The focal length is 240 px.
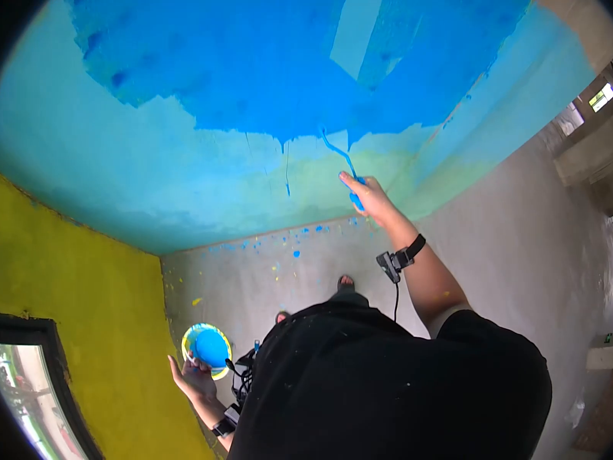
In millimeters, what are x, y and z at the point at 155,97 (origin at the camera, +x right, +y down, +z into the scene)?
(-349, -297, 391)

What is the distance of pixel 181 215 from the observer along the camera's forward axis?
38.48 inches

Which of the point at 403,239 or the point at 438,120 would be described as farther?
the point at 438,120

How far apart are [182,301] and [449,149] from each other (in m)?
1.813

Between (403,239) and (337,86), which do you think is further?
(337,86)

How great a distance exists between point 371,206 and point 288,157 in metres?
0.443

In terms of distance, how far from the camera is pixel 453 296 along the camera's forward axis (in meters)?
0.353

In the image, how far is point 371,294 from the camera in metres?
1.607

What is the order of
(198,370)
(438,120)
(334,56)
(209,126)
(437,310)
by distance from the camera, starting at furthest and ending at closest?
1. (438,120)
2. (209,126)
3. (198,370)
4. (334,56)
5. (437,310)

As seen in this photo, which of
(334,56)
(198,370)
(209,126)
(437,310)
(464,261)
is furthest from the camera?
(464,261)

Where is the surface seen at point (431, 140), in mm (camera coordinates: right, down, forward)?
(498, -366, 805)

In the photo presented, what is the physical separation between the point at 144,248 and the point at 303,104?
1.394 meters

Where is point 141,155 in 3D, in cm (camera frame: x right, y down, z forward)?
(-48.0, -21.1, 53.4)

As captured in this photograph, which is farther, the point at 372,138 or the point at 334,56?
the point at 372,138

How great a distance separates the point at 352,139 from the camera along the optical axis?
757 mm

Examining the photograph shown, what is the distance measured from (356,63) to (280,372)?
63.4 cm

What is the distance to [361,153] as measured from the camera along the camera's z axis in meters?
0.865

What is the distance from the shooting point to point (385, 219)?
17.30 inches

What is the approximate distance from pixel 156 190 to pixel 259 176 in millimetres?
397

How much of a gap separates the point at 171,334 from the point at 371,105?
1807 millimetres

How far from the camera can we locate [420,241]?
41.6 centimetres

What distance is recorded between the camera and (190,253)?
5.229 feet

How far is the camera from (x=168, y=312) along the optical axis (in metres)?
1.427
